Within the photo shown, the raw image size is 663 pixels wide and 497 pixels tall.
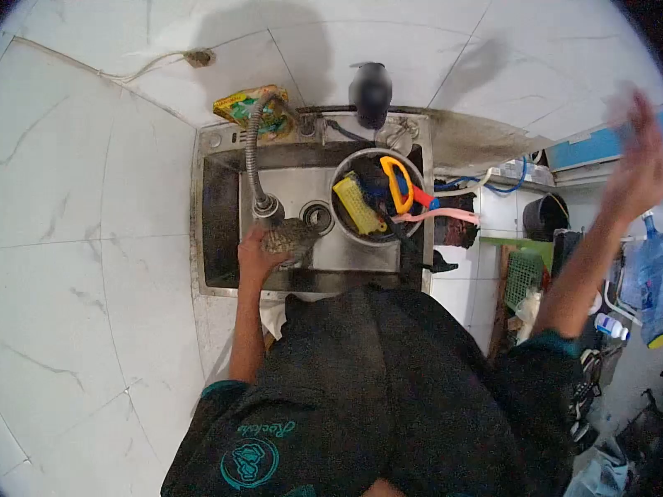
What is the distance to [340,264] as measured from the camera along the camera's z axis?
0.86 m

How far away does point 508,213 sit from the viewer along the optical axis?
4.018 ft

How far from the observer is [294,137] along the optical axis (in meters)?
0.56

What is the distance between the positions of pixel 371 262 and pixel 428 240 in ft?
0.94

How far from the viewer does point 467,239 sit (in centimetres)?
126.1

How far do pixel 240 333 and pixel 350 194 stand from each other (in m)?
0.34

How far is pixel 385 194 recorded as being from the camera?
534mm

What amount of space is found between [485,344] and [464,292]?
14.31 inches

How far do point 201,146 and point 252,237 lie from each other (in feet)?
1.05

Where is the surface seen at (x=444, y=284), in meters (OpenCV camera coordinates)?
(0.647, 0.198, 1.344)

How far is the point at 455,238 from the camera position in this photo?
1.28 meters

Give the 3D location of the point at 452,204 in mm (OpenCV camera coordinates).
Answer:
(649, -239, 1234)

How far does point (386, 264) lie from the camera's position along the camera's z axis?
2.608 ft

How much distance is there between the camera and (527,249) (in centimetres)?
98.2

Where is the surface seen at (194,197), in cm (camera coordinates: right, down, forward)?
(-36.1, -13.9, 59.7)

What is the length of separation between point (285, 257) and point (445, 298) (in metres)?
1.14

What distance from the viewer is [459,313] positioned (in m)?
1.32

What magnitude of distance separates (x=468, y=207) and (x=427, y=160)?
2.874 ft
